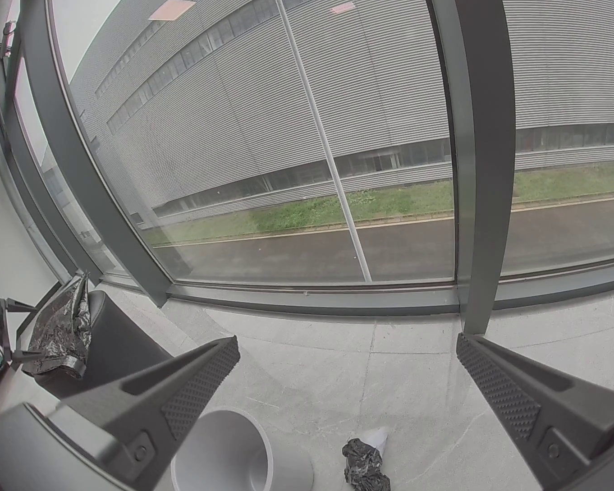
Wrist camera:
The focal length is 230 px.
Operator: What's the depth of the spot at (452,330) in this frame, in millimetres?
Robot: 554
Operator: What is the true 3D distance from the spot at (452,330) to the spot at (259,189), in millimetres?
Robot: 674
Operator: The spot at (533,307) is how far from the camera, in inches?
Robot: 18.5
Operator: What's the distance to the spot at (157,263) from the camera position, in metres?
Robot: 1.177
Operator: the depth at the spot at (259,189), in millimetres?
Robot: 652
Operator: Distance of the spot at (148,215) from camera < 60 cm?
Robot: no
